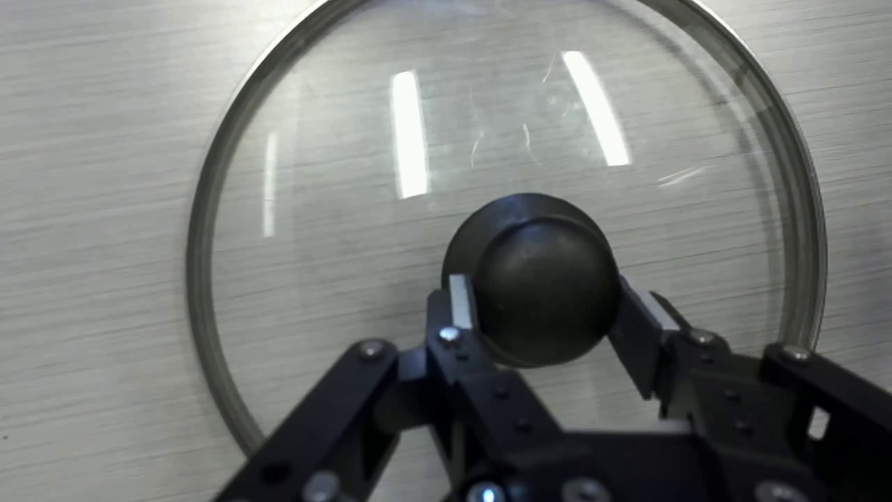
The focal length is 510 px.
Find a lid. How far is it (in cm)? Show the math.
Position in the image: (422, 107)
Edges: (189, 244), (797, 130)
Size in the image = sqrt((797 - 189)^2 + (244 - 130)^2) = 619 px
Real size: about 25.3 cm
Depth = focal length * real size / size in the image = 510 * 25.3 / 619 = 20.8 cm
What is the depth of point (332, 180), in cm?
20.5
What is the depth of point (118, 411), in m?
0.203
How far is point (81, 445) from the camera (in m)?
0.202
